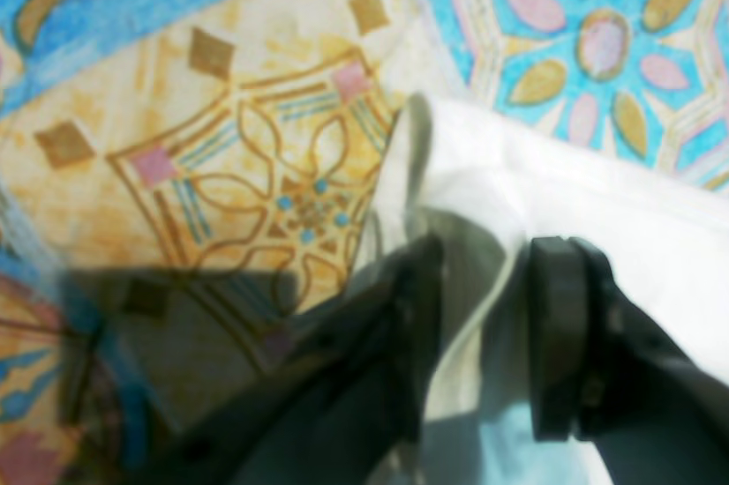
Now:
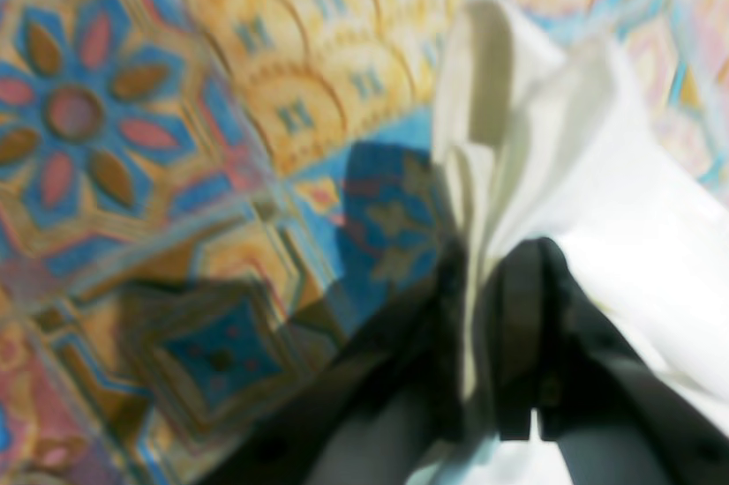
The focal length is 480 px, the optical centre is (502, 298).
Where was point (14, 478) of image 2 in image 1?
out of view
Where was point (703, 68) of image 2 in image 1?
out of view
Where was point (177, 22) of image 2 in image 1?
out of view
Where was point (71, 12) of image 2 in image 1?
out of view
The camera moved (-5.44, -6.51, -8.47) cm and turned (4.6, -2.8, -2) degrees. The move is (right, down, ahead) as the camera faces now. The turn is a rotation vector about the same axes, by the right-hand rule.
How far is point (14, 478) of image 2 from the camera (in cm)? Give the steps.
Same point in image 1: out of view, so can't triangulate
Estimated depth: about 15.8 cm
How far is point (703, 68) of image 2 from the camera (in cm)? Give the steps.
Same point in image 1: out of view, so can't triangulate
Estimated depth: about 20.4 cm
